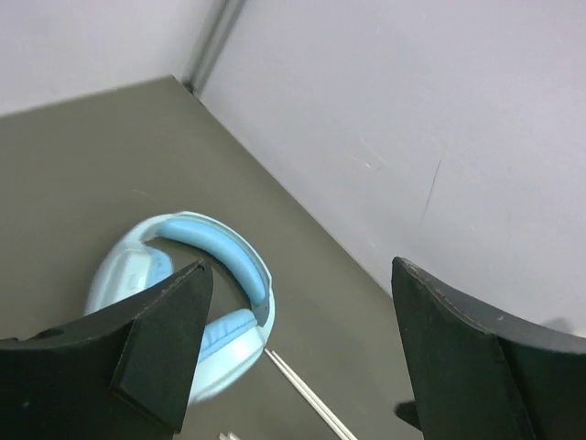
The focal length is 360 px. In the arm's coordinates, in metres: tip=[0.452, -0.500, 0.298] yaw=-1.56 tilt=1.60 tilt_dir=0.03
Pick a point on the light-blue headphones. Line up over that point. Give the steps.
Light-blue headphones: pixel (234, 339)
Where the gripper would land: (146, 410)
Error right in the picture: about 0.041 m
Error up in the picture: about 0.045 m
Picture right, in the arm's axes = (cos(yaw), sin(yaw)) = (cos(-1.56), sin(-1.56)) = (0.011, -1.000)
Picture up, in the arm's axes = (-sin(yaw), cos(yaw)) = (1.000, 0.011)
Move = error right * picture right + error up * picture up = 0.041 * (0.011, -1.000) + 0.045 * (1.000, 0.011) = (0.045, -0.041) m
New position = tip + move = (0.452, -0.500) + (0.045, -0.041) = (0.497, -0.541) m
Distance to move = sqrt(0.045^2 + (-0.041)^2) = 0.061 m
Lined up before moving (within 0.02 m)? 0.061 >= 0.02, so no
